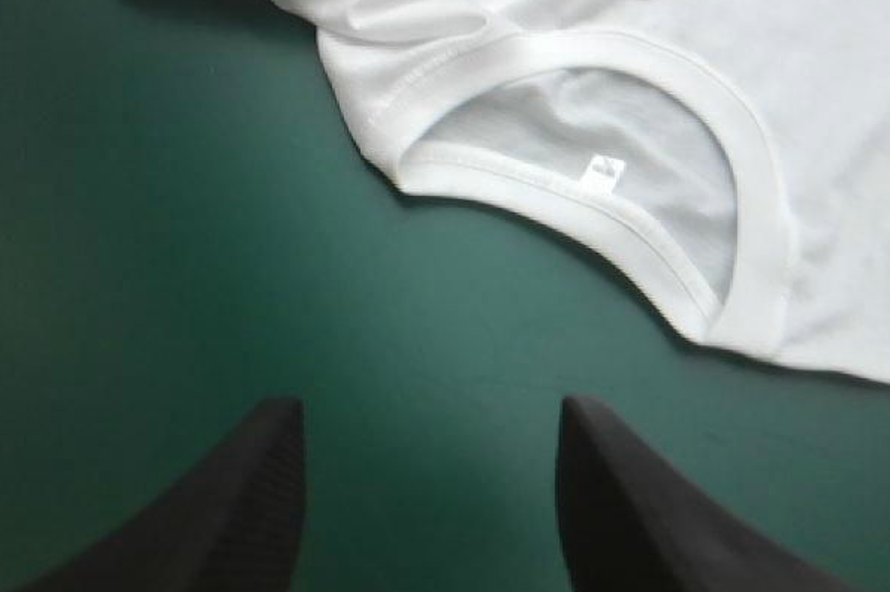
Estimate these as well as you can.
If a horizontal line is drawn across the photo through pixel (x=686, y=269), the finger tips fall below it.
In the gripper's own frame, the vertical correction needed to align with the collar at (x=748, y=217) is 2.7 centimetres down.
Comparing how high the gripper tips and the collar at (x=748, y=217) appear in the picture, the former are lower.
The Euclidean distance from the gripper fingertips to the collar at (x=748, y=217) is 24.8 centimetres.
